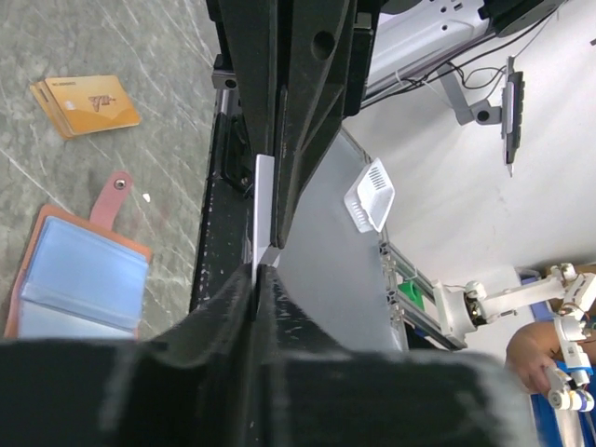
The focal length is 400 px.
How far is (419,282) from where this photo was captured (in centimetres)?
102.8

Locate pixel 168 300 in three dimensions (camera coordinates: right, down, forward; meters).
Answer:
(-0.127, 0.075, 0.384)

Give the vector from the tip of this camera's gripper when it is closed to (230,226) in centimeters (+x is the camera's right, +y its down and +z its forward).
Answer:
(-7.0, -1.4, 35.2)

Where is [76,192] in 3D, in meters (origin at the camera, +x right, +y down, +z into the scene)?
(-0.194, -0.027, 0.341)

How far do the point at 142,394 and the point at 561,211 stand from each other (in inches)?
83.17

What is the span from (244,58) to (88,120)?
0.946 ft

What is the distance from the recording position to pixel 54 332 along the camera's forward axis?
277 millimetres

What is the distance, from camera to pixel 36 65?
1.153 ft

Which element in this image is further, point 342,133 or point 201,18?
point 342,133

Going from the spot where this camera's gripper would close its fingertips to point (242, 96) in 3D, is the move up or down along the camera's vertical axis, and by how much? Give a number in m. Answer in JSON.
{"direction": "up", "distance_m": 0.067}

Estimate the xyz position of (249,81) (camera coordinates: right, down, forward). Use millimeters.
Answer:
(-19, -53, 151)

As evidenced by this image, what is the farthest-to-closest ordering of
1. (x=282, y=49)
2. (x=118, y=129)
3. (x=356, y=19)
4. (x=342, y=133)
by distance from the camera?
1. (x=342, y=133)
2. (x=118, y=129)
3. (x=356, y=19)
4. (x=282, y=49)

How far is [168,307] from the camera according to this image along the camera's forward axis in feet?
1.250

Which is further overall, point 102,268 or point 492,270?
point 492,270

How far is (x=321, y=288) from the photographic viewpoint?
2.100 ft

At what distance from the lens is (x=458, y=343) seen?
3.528ft

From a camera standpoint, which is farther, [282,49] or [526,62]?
[526,62]

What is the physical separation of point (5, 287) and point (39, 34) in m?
0.248

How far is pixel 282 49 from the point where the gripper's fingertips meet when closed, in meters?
0.084

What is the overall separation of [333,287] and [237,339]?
607 mm

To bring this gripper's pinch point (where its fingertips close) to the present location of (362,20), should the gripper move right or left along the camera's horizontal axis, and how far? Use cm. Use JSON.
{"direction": "right", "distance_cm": 4.2}

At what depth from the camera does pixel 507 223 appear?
1.840m

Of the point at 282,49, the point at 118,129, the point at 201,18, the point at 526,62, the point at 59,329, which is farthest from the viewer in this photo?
the point at 526,62

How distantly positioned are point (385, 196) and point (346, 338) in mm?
441

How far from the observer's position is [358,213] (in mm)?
841

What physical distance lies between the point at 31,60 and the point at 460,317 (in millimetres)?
1038

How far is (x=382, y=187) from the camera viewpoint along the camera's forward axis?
1013mm
